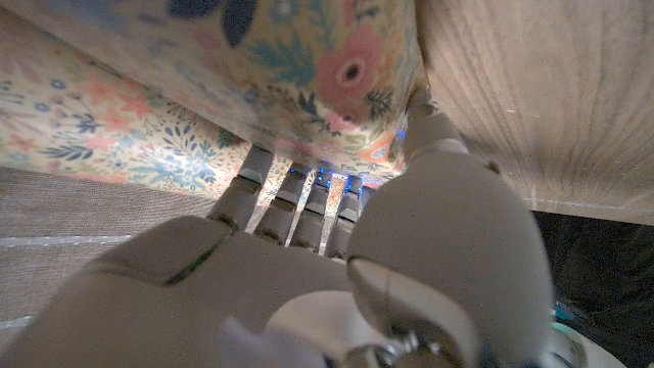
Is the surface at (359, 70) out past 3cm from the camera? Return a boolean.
True
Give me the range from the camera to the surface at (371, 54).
Approx. 6.8cm.
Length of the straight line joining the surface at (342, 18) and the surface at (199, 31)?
Approx. 3.5cm.
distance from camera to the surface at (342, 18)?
Approx. 5.8cm.
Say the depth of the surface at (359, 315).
Approx. 5.7cm.
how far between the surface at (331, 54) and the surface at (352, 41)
Approx. 0.6cm.
